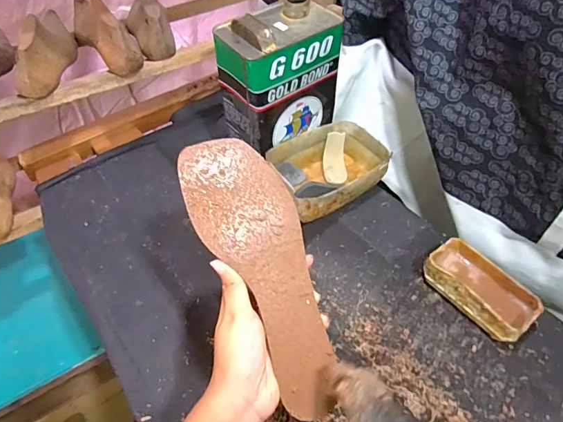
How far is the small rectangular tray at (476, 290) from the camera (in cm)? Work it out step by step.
Edges: (434, 250), (528, 329)
Actual span ~ 15.4 cm
Apparent span = sqrt((528 - 434)**2 + (329 - 250)**2) = 123 px
Focal length ~ 400 px
Depth = focal length * actual span / apparent span = 400 * 15.4 / 123 = 50.1 cm
